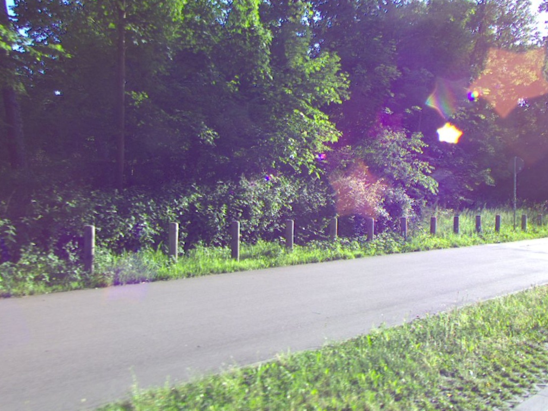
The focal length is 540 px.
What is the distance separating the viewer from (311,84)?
47.0 ft

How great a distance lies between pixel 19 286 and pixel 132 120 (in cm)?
669

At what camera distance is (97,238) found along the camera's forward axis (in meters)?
9.78

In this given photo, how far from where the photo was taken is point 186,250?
10.6 meters

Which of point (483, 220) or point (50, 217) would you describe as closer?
point (50, 217)

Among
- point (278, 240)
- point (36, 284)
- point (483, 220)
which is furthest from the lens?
point (483, 220)

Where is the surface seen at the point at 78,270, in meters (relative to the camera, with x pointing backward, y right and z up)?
(-7.91, -2.97, -0.95)

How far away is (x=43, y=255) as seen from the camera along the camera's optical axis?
786cm

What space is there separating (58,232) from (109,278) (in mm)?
1448

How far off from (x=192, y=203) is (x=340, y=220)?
4.45m

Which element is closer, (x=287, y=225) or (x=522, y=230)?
(x=287, y=225)

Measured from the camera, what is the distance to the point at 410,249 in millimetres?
14819

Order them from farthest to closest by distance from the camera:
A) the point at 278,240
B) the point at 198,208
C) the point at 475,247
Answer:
the point at 475,247 → the point at 278,240 → the point at 198,208

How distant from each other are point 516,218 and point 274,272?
1631 centimetres

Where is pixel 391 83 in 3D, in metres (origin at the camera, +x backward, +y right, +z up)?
(-22.71, 4.73, 4.77)

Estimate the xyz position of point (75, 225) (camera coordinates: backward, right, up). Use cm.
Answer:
(-908, -347, -35)

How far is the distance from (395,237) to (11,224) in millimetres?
10297

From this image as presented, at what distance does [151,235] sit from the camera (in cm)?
1009

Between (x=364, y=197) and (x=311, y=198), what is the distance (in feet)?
6.16

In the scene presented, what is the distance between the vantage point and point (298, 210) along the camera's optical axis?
13898mm

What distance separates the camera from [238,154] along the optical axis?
13798 mm

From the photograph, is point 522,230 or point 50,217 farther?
point 522,230

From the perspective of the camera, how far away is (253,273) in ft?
32.2
